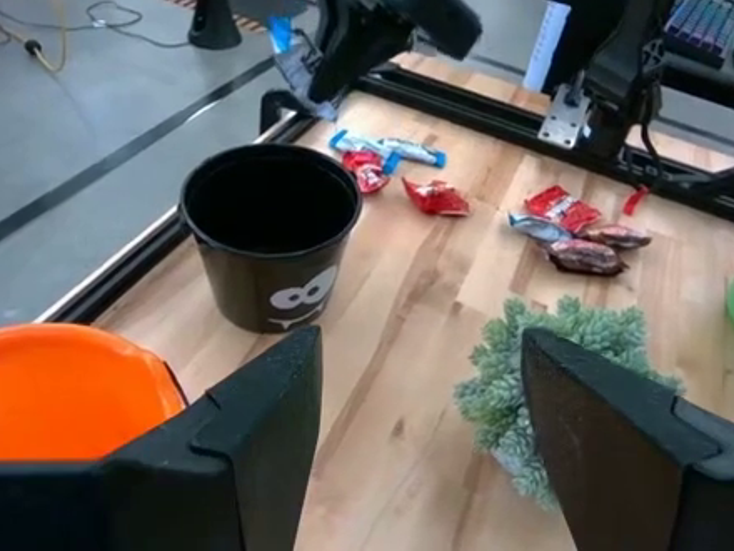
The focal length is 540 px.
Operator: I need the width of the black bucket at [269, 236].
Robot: Just about 139 millimetres.
